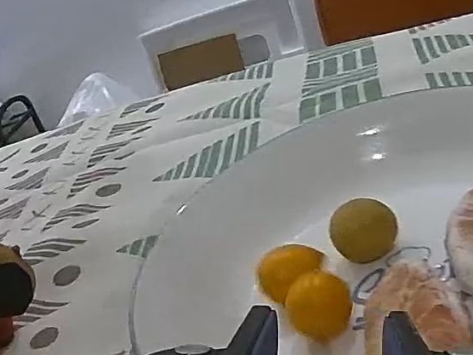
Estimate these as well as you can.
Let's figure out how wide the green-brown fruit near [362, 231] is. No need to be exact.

0.03 metres

